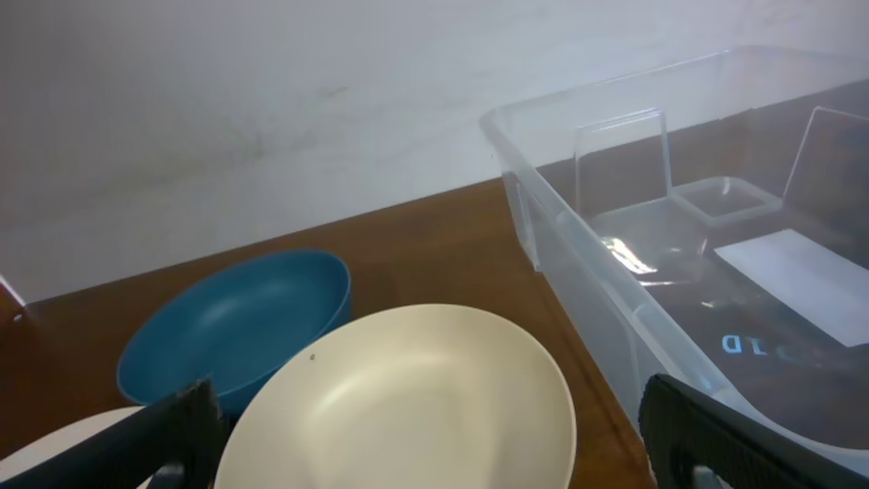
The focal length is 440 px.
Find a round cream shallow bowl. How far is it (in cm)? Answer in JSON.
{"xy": [414, 395], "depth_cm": 31.8}
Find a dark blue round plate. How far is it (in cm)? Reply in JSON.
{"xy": [232, 326], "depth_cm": 44.8}
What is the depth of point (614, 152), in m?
0.449
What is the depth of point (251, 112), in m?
0.538
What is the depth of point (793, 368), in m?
0.268
